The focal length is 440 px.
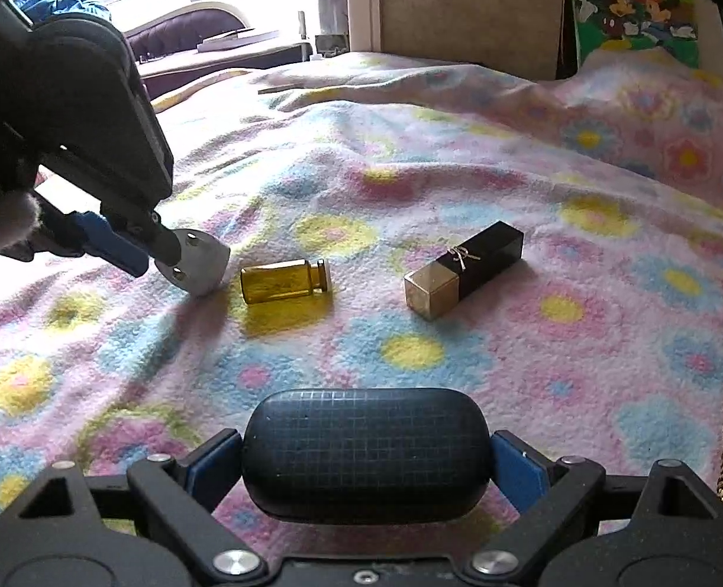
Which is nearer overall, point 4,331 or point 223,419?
point 223,419

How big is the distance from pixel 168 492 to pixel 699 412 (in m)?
0.221

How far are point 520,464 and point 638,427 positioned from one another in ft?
0.354

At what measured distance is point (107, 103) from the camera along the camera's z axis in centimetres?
10.9

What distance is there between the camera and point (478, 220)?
0.293m

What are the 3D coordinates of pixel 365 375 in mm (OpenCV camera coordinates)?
(2, 39, 207)

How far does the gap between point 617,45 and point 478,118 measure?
395 millimetres

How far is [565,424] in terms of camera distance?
173mm

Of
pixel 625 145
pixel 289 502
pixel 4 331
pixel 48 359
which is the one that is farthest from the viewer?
pixel 625 145

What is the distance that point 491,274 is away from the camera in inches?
9.61

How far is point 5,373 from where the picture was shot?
215 millimetres

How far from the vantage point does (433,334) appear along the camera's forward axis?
0.726 feet

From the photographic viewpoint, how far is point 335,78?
625 mm

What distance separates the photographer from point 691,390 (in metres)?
0.172

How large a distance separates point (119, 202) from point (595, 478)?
168 mm

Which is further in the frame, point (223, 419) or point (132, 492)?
point (223, 419)

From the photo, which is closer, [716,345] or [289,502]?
[289,502]

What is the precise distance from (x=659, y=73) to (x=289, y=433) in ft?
2.061

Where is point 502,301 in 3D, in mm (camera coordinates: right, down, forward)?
(76, 4, 232)

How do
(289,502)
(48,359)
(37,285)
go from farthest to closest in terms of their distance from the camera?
(37,285) → (48,359) → (289,502)

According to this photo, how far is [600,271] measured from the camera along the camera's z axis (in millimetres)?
241

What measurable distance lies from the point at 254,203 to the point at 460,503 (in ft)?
0.869

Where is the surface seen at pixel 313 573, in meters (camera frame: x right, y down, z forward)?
(-0.007, 0.038, 0.052)
